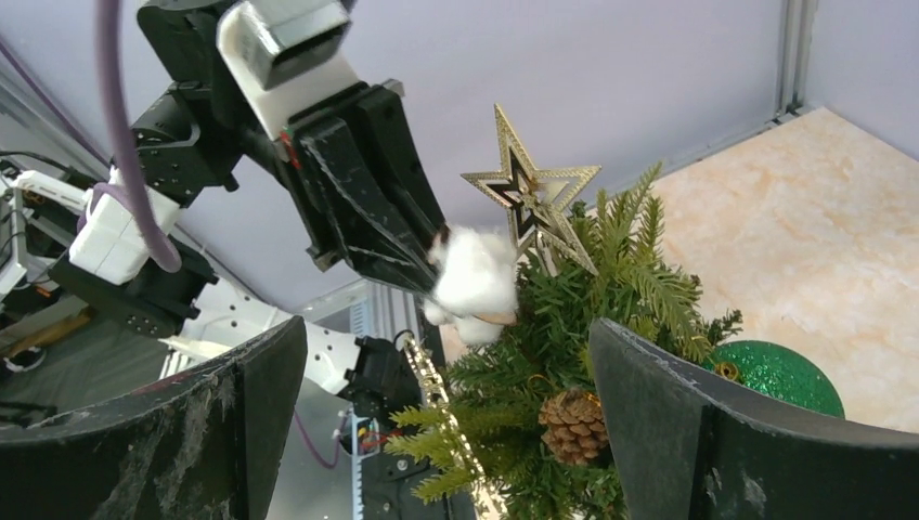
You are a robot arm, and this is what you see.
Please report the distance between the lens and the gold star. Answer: ~22.8 cm
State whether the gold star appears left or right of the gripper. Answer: right
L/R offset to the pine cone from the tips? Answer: 6.4 cm right
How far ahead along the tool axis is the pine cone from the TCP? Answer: ~0.6 cm
